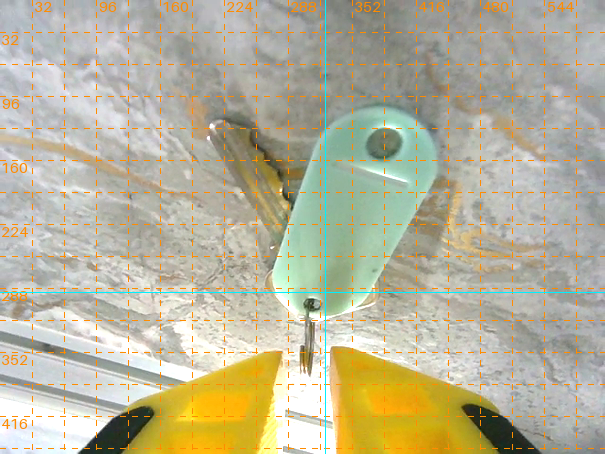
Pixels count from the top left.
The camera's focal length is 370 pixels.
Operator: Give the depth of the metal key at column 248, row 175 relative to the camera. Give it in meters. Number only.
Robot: 0.069
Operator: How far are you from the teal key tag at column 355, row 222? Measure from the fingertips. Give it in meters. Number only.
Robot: 0.043
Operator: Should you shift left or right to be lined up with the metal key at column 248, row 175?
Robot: left
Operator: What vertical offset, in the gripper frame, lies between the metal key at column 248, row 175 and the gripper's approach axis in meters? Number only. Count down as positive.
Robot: -0.051
